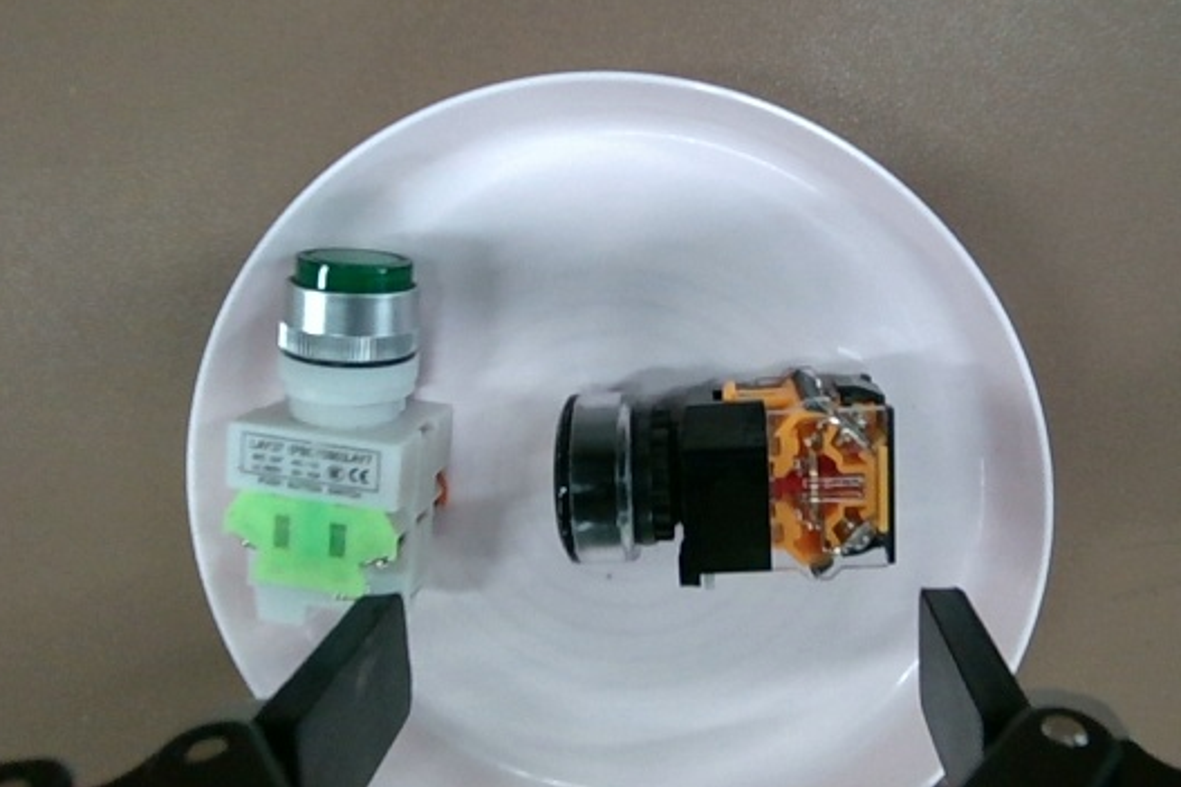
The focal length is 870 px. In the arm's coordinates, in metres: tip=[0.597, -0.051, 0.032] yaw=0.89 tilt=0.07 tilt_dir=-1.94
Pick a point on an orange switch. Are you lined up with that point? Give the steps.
Orange switch: at (729, 480)
Where the gripper would land: (668, 582)
Offset right in the picture ~ 0.013 m
Offset up in the picture ~ 0.021 m
Picture right, in the arm's axes = (cos(yaw), sin(yaw)) = (cos(0.89), sin(0.89)) = (0.629, 0.777)
Picture up, in the arm's axes = (-sin(yaw), cos(yaw)) = (-0.777, 0.629)
Move = offset right * picture right + offset up * picture up = 0.013 * (0.629, 0.777) + 0.021 * (-0.777, 0.629) = (-0.008, 0.023) m
Goal = tip + move = (0.597, -0.051) + (-0.008, 0.023) = (0.589, -0.028) m
Length of the move = sqrt((-0.008)**2 + 0.023**2) = 0.024 m
Lined up (within 0.02 m)? 0.024 >= 0.02, so no
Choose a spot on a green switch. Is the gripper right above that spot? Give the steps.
Green switch: at (335, 433)
Where the gripper would land: (668, 582)
Offset right in the picture ~ -0.067 m
Offset up in the picture ~ 0.030 m
Picture right, in the arm's axes = (cos(yaw), sin(yaw)) = (cos(0.89), sin(0.89)) = (0.629, 0.777)
Picture up, in the arm's axes = (-sin(yaw), cos(yaw)) = (-0.777, 0.629)
Move = offset right * picture right + offset up * picture up = -0.067 * (0.629, 0.777) + 0.030 * (-0.777, 0.629) = (-0.065, -0.033) m
Goal = tip + move = (0.597, -0.051) + (-0.065, -0.033) = (0.532, -0.084) m
Length of the move = sqrt((-0.065)**2 + (-0.033)**2) = 0.073 m
Lined up (within 0.02 m)? 0.073 >= 0.02, so no
